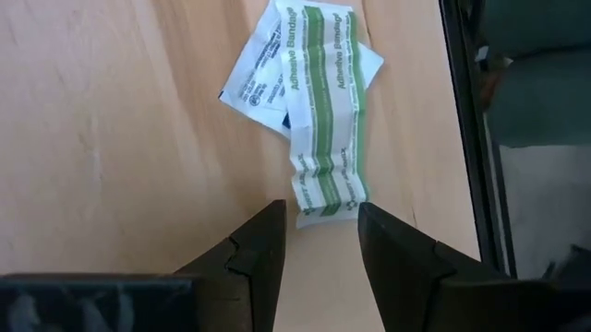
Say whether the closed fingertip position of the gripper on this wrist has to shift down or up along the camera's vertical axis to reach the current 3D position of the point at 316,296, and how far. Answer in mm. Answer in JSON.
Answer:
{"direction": "down", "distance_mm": 33}

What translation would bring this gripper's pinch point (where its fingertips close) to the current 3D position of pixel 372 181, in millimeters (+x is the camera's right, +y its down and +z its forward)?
(23, -14, 22)

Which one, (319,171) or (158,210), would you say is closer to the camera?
(158,210)

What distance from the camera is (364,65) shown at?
123 mm

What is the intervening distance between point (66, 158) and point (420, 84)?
0.143 meters

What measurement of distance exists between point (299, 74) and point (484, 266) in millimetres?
82

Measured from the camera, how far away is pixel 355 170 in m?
0.126

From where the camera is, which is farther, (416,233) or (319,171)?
(319,171)

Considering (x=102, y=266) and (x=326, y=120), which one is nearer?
(x=102, y=266)

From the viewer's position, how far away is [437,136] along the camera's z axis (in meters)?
0.151

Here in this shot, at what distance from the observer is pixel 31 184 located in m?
0.077

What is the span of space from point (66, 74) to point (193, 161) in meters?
0.040

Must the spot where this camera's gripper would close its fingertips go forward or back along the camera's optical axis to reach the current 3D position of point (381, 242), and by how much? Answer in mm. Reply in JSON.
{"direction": "back", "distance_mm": 27}

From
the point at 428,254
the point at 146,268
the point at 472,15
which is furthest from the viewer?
the point at 472,15

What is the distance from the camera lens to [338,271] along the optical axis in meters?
0.125

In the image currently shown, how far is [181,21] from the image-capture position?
9.2cm

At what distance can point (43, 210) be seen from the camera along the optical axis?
0.078 m

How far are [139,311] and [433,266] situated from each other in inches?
2.18

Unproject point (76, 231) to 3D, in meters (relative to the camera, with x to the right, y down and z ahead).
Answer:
(-0.061, 0.018, 0.082)

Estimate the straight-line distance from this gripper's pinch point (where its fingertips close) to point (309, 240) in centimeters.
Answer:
1.3

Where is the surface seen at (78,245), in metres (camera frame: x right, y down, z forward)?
(-0.061, 0.021, 0.082)

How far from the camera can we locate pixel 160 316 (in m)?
0.035

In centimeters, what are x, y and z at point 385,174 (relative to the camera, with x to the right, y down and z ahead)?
(4.0, 0.3, 13.5)

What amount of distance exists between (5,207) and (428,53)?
16.8cm

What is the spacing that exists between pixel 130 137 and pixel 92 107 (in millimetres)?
12

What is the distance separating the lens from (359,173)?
0.127 metres

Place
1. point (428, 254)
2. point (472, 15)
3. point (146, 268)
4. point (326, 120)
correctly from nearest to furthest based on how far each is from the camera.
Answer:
point (428, 254)
point (146, 268)
point (326, 120)
point (472, 15)
